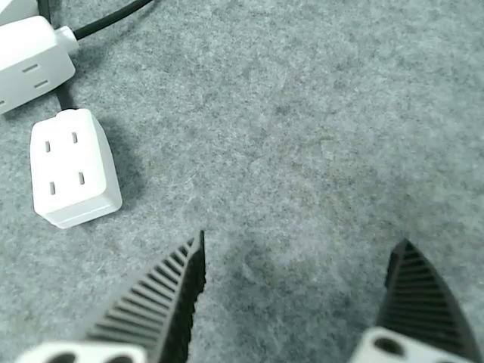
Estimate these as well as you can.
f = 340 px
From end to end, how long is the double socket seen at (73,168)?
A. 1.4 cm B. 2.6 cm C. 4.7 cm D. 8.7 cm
C
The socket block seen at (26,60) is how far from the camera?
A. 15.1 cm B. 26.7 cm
A
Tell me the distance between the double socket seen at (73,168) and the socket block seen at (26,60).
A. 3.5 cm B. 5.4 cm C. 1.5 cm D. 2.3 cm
B
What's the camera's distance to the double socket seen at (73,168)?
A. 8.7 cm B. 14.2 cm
B
